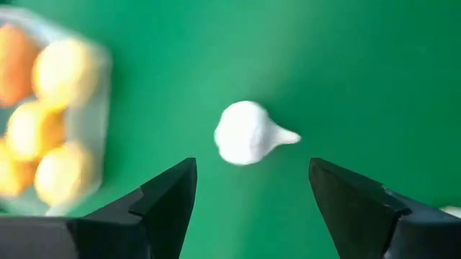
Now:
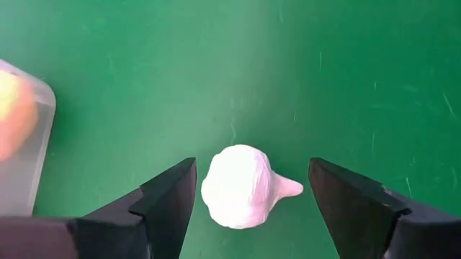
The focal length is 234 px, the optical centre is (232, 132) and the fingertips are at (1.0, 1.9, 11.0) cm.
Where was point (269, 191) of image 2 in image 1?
[263, 140]
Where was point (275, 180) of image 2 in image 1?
[272, 131]
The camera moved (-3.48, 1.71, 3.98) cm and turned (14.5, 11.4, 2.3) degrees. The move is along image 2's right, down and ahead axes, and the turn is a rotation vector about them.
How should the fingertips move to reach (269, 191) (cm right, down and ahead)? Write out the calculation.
Same point in image 1: (263, 140)
Lens distortion: small
Without the rotation = (263, 140) rotated by (-14.5, -11.4, -2.3) degrees = (218, 201)
Disparity in x = 218 - 269 = -51 px
Pixels from centre = 218 - 232 = -14 px
Depth = (focal length * move right - pixels from centre * move ahead) / disparity = (234 * (-3.48) - (-14) * 3.98) / (-51) = (-814.32 - (-55.72)) / (-51) = -758.6 / (-51) = 14.9 cm
Right of the camera = (x - centre x) * depth / focal length = (269 - 232) * 14.9 / 234 = 2.4 cm
Down from the camera = (y - centre y) * depth / focal length = (191 - 132) * 14.9 / 234 = 3.8 cm
From the fingertips = (right, down, depth) - fingertips = (2.4, 3.8, 14.9) - (1.0, 1.9, 11.0) = (1.4, 1.9, 3.9) cm
Would closing now pinch that exact spot? no
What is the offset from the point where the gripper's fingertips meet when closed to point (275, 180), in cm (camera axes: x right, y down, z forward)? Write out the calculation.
Same point in image 1: (272, 131)
Lens distortion: small
Without the rotation = (272, 131) rotated by (-14.5, -11.4, -2.3) degrees = (226, 191)
Disparity in x = 226 - 275 = -49 px
Pixels from centre = 226 - 232 = -6 px
Depth = (focal length * move right - pixels from centre * move ahead) / disparity = (234 * (-3.48) - (-6) * 3.98) / (-49) = (-814.32 - (-23.88)) / (-49) = -790.44 / (-49) = 16.1 cm
Right of the camera = (x - centre x) * depth / focal length = (275 - 232) * 16.1 / 234 = 3.0 cm
Down from the camera = (y - centre y) * depth / focal length = (180 - 132) * 16.1 / 234 = 3.3 cm
From the fingertips = (right, down, depth) - fingertips = (3.0, 3.3, 16.1) - (1.0, 1.9, 11.0) = (2.0, 1.4, 5.1) cm
Would closing now pinch that exact spot? no
